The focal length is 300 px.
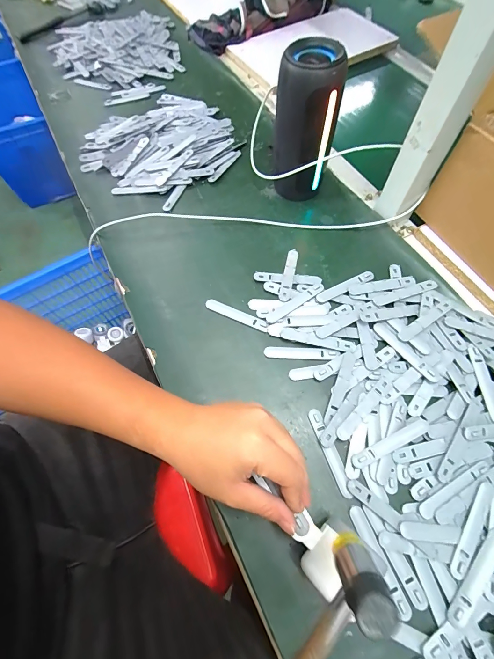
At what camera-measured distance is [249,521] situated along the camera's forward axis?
1.030 feet

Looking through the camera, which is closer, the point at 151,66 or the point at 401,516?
the point at 401,516

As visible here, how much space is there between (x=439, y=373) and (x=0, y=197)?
198.9 cm

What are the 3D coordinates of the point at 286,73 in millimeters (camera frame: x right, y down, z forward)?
(48, -307, 365)

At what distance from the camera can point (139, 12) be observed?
2.621 feet

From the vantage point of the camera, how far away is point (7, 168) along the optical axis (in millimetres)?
1411

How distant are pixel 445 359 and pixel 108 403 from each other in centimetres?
37.8

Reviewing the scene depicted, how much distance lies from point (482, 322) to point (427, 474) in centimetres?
21.0

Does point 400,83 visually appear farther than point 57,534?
Yes

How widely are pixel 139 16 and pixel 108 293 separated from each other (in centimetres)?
76.7

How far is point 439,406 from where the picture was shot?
0.354m

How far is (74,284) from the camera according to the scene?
3.127 ft

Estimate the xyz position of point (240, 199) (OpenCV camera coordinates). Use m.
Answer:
(-0.011, -0.217, 0.508)

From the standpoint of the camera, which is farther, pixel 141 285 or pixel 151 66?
pixel 151 66

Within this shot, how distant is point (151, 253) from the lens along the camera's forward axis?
477 millimetres

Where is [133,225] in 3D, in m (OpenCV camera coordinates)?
(-0.188, -0.172, 0.502)

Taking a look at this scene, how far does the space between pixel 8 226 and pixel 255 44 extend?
4.790ft

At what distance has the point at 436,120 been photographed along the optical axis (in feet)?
1.125

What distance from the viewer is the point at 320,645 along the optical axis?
180 millimetres

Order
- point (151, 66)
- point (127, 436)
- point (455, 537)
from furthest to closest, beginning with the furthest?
point (151, 66) → point (455, 537) → point (127, 436)

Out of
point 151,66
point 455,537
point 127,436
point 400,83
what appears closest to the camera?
point 127,436

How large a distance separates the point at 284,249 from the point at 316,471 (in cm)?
30.6

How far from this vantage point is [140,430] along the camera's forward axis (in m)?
0.264
